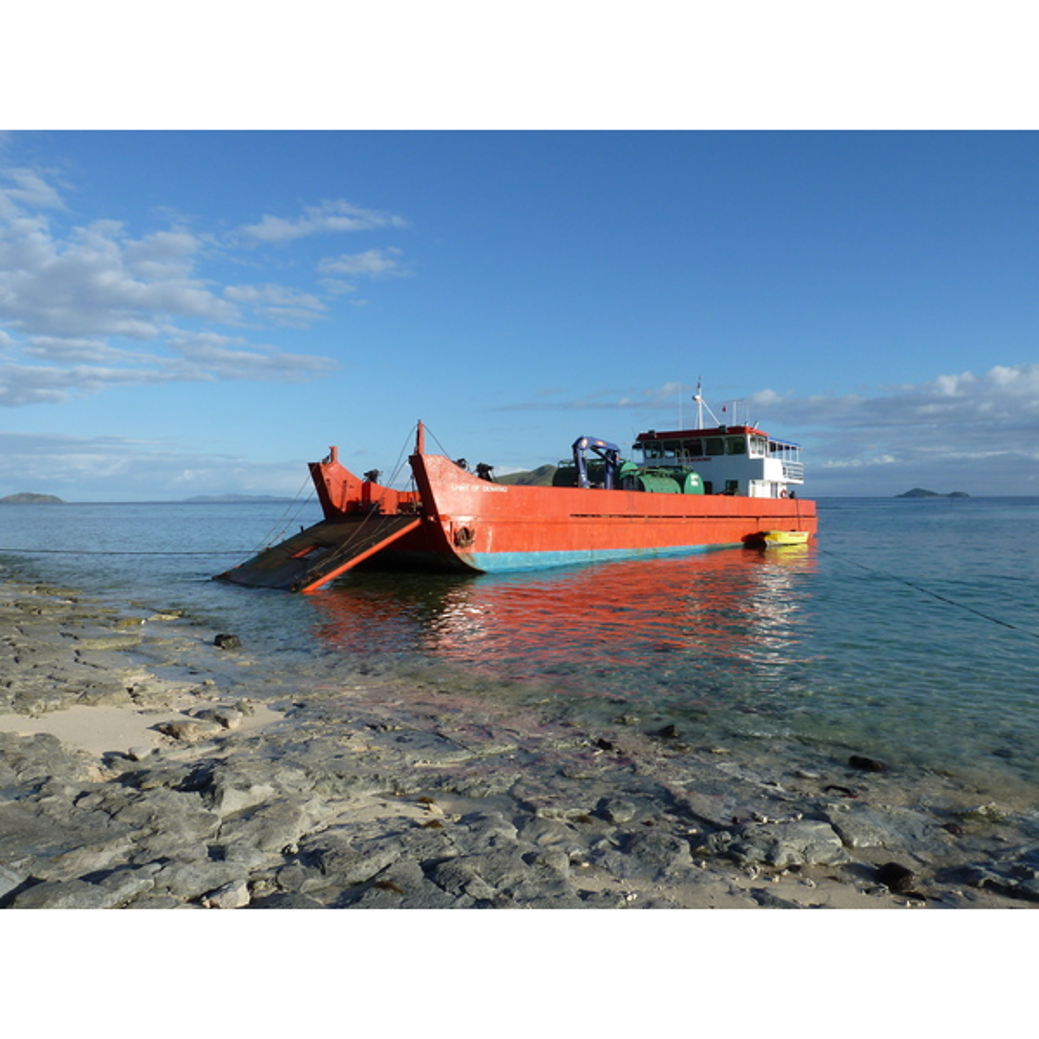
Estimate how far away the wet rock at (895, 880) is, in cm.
403.1
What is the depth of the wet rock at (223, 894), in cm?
346.7
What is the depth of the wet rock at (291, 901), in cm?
349.2
